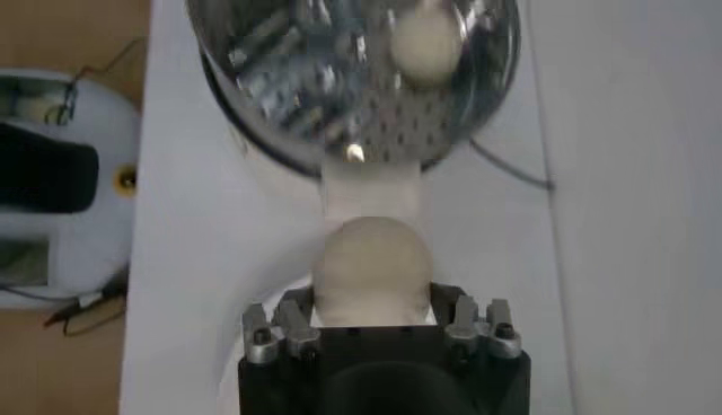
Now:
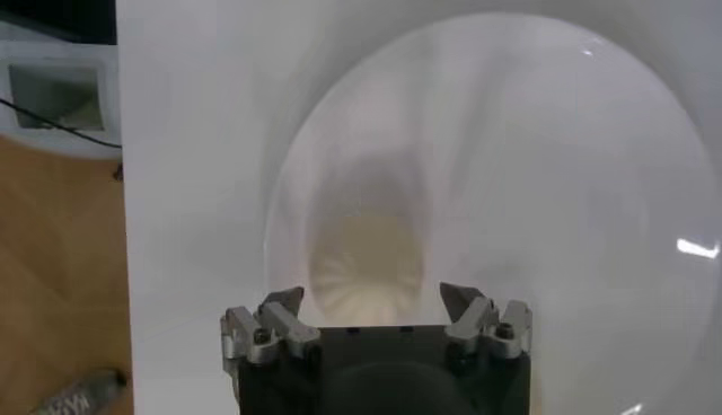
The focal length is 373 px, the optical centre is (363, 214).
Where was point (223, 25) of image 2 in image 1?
[194, 270]
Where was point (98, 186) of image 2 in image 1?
[16, 330]
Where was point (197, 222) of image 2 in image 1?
[168, 393]
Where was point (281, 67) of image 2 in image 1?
[227, 293]
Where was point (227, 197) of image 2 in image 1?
[189, 375]
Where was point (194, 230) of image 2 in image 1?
[165, 399]
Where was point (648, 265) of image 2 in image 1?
hidden
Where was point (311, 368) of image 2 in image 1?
on the gripper
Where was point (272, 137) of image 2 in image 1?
[220, 335]
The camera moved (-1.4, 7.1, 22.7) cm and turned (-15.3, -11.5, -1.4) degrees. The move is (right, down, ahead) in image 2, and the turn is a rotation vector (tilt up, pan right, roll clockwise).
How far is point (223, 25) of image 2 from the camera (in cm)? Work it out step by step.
Same point in image 1: (194, 270)
Lens distortion: small
With the camera's turn undone = (194, 270) rotated by (15.3, 11.5, 1.4) degrees = (278, 166)
Parallax in y = 166 − 25 = 141 px
Pixels from centre = 166 − 214 = -48 px
Depth = (focal length × move down − pixels from centre × move ahead) ÷ parallax = (373 × 7.1 − (-48) × 22.7) ÷ 141 = (2648.3 − (-1089.6)) ÷ 141 = 3737.9 ÷ 141 = 26.5 cm
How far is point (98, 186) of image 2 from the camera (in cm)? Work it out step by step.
Same point in image 1: (16, 330)
Lens distortion: small
With the camera's turn undone = (16, 330) rotated by (15.3, 11.5, 1.4) degrees = (143, 212)
Parallax in x = 143 − 98 = 45 px
Pixels from centre = 143 − 363 = -220 px
Depth = (focal length × move right − pixels from centre × move ahead) ÷ parallax = (373 × (-1.4) − (-220) × 22.7) ÷ 45 = (-522.2 − (-4994)) ÷ 45 = 4471.8 ÷ 45 = 99.4 cm
